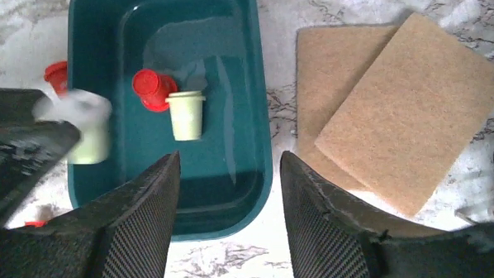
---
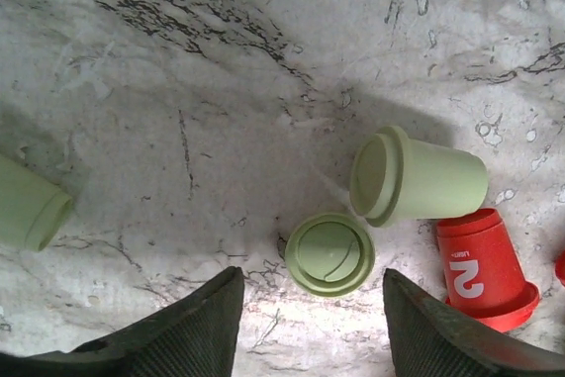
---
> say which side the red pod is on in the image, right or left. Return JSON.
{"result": "right"}
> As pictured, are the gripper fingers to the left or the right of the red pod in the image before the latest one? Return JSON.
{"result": "right"}
